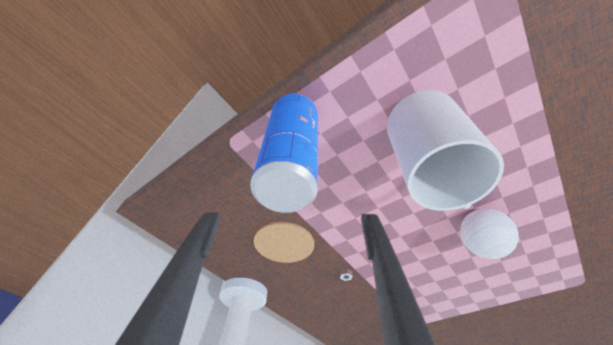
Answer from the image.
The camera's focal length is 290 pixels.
Of the two, the nut at (x=346, y=274) and the mug at (x=448, y=167), the farther is the nut.
The range from the camera to the ball at (x=488, y=233) is thirty-six centimetres.
Taking depth into account, the mug at (x=448, y=167) and the point at (x=321, y=156) are fifteen centimetres apart.
In this image, the depth of the coaster at (x=283, y=241) is roughly forty-seven centimetres.
The z-distance from the camera to the point at (x=143, y=42) is eighty-nine centimetres.
The depth gap between the can at (x=288, y=156) and the farther point at (x=601, y=235) is twenty-two centimetres.
